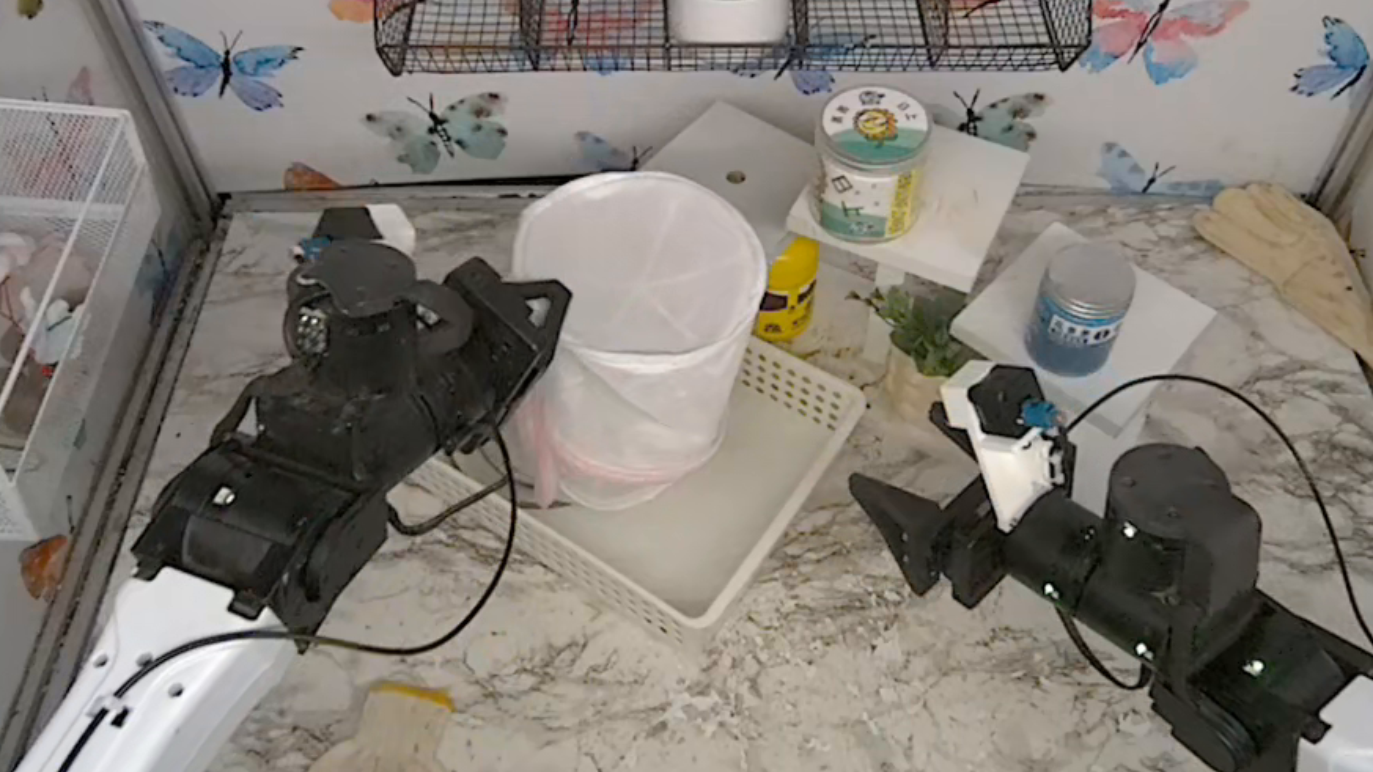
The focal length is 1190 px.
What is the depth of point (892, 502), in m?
0.692
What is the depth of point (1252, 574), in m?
0.599
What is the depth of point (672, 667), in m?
0.920
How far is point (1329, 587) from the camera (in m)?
0.965
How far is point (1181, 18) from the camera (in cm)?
111.9
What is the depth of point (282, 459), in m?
0.541
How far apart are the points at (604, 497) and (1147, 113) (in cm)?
66.1
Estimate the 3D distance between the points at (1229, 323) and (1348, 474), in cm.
17.8
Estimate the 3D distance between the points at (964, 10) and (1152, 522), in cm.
69.1
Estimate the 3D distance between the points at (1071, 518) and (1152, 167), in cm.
70.1
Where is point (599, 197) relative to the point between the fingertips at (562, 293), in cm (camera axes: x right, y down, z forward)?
1.8, -6.4, 5.4
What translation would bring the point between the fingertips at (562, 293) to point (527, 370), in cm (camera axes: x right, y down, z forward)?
-0.7, 4.3, -9.4
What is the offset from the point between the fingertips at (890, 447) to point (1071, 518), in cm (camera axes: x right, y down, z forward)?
8.7, 2.9, -9.2
